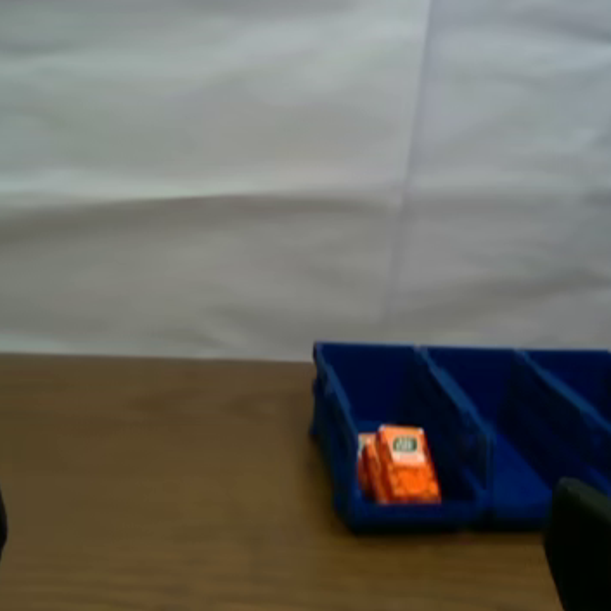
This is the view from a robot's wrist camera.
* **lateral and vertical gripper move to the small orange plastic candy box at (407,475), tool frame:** right 8.8 centimeters; down 21.6 centimeters
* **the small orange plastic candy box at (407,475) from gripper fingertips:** 33.6 centimeters
